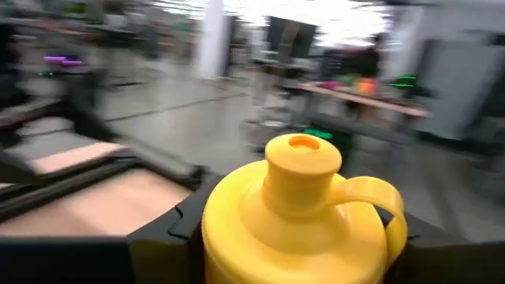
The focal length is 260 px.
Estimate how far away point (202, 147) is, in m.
2.878
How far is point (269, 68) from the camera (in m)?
3.346
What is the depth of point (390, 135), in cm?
273.5
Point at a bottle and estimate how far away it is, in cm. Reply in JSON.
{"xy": [293, 232], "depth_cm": 5.5}
